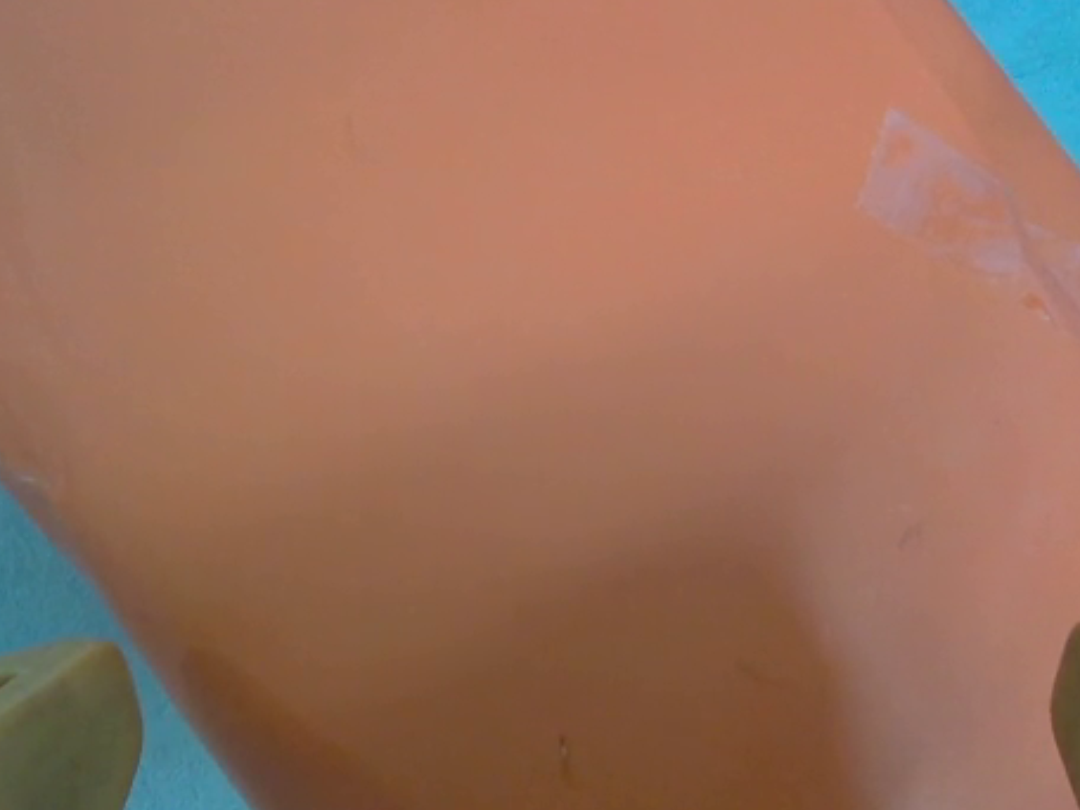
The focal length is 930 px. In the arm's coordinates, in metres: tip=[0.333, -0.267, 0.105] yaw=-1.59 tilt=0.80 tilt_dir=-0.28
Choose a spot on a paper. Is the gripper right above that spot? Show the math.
Paper: pixel (541, 292)
Going straight down, the gripper lands at: (544, 663)
Gap right in the image: about -0.002 m
Gap up in the image: about 0.046 m
Image right, in the arm's axes = (cos(yaw), sin(yaw)) = (cos(-1.59), sin(-1.59)) = (-0.019, -1.000)
Image up, in the arm's axes = (-sin(yaw), cos(yaw)) = (1.000, -0.019)
Move = gap right * image right + gap up * image up = -0.002 * (-0.019, -1.000) + 0.046 * (1.000, -0.019) = (0.046, 0.001) m
Target = tip + move = (0.333, -0.267) + (0.046, 0.001) = (0.379, -0.266) m
Length of the move = sqrt(0.046^2 + 0.001^2) = 0.046 m
Lined up (within 0.02 m)? 0.046 >= 0.02, so no
